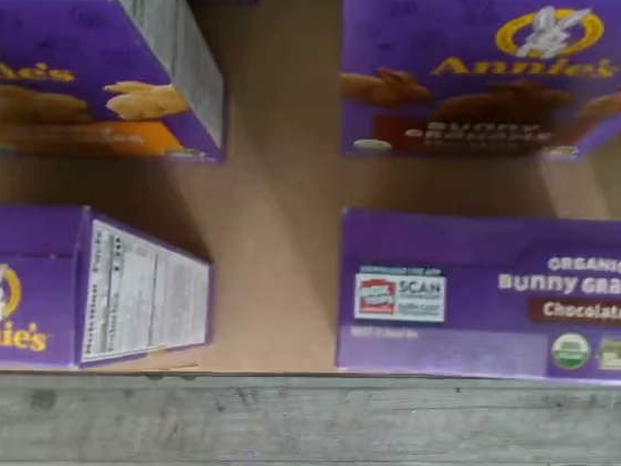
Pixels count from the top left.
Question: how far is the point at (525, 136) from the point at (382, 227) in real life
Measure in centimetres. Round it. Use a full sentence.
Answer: The segment joining the point at (382, 227) and the point at (525, 136) has a length of 19 centimetres.

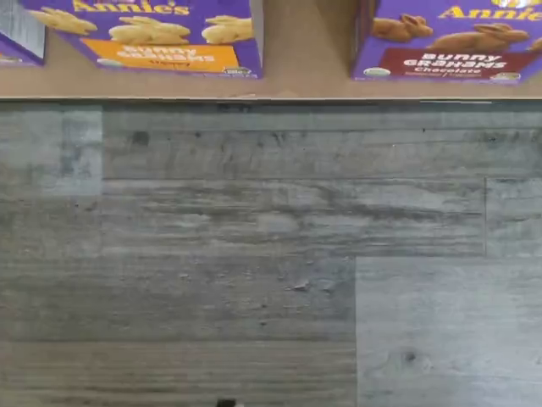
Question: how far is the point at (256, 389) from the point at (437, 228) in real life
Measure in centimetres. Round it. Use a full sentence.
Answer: The segment joining the point at (437, 228) and the point at (256, 389) has a length of 23 centimetres.

